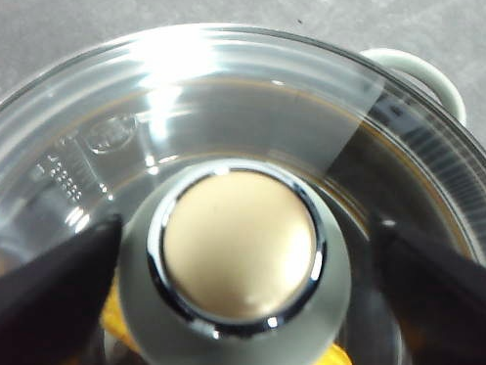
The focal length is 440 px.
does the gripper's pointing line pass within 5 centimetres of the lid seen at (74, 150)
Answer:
Nope.
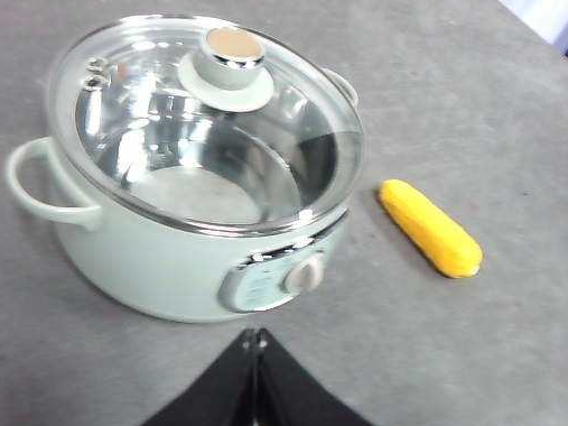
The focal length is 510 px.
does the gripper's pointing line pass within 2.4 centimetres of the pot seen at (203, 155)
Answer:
Nope.
